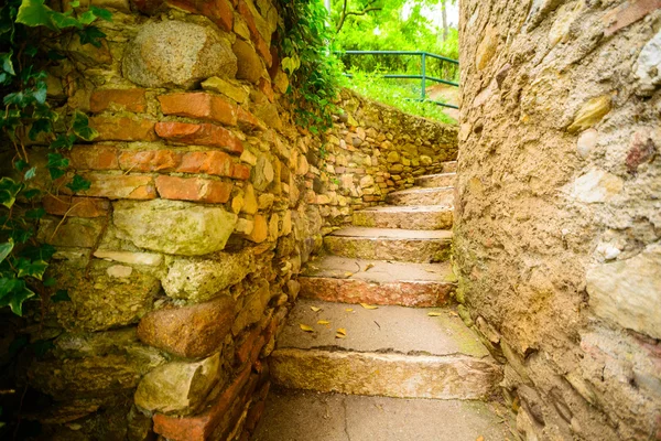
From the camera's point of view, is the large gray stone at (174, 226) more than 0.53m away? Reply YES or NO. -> YES
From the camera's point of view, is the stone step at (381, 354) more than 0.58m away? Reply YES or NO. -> YES
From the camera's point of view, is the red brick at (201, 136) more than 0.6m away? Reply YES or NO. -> YES
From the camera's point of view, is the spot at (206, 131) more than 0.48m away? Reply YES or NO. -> YES
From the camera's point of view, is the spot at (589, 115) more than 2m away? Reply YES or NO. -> NO
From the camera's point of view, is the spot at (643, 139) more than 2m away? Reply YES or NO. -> NO
